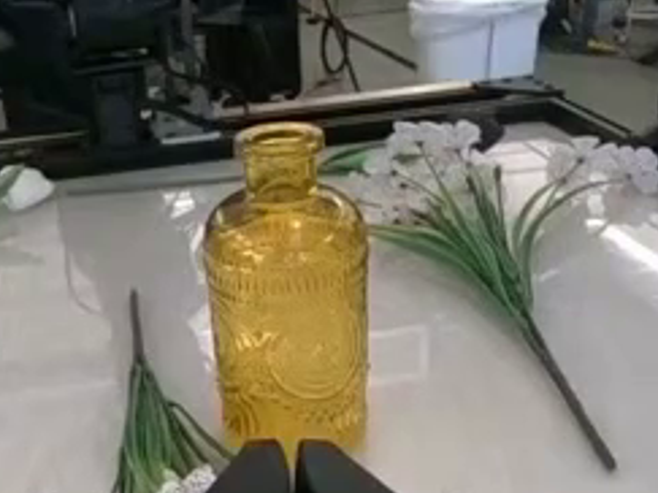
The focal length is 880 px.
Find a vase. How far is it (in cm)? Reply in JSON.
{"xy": [285, 231], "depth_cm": 32.3}
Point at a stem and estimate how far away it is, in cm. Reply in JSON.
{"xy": [532, 331], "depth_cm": 41.7}
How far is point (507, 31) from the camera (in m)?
2.971
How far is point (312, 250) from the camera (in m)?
0.325
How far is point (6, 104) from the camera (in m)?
1.104
